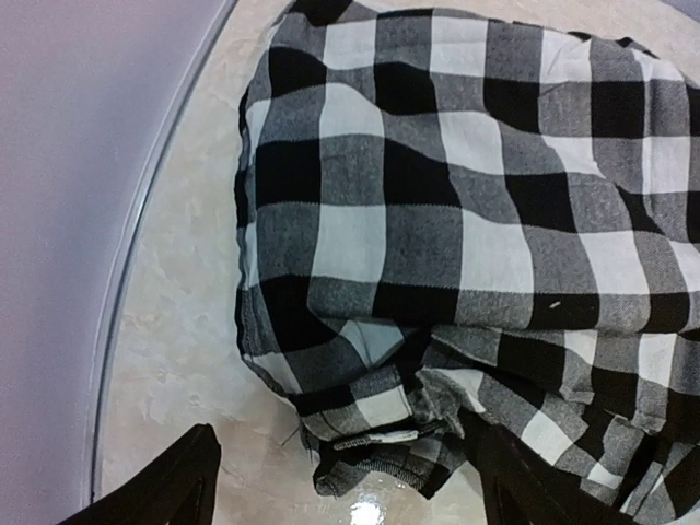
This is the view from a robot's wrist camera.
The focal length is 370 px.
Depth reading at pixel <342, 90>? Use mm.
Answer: 207 mm.
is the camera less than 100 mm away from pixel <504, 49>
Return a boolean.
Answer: False
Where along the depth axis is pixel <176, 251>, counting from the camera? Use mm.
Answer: 232 mm.
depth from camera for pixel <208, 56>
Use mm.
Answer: 260 mm.
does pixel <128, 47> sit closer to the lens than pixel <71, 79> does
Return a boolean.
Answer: False
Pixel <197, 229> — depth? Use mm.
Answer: 233 mm.
